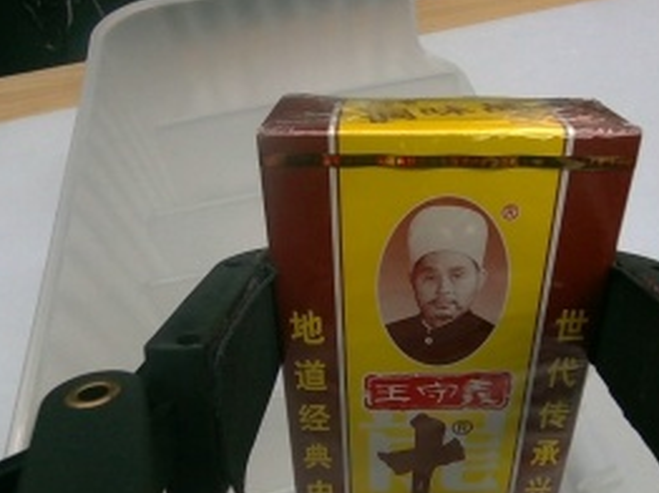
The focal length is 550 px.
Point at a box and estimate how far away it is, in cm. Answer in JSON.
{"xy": [446, 199], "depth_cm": 8.3}
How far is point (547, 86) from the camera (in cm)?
32.2
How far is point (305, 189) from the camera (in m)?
0.083
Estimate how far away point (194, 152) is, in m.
0.225
